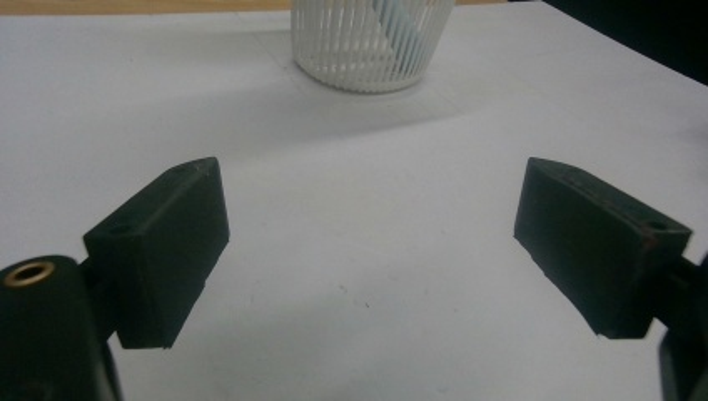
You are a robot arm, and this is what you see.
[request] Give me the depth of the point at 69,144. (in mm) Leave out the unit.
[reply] 204
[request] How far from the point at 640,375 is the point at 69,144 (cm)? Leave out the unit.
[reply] 32.3
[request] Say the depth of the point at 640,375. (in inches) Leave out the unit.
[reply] 6.8
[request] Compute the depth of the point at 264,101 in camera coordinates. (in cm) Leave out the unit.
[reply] 27.2
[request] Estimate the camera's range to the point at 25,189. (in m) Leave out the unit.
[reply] 0.178
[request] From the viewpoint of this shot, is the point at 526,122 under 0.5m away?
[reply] yes
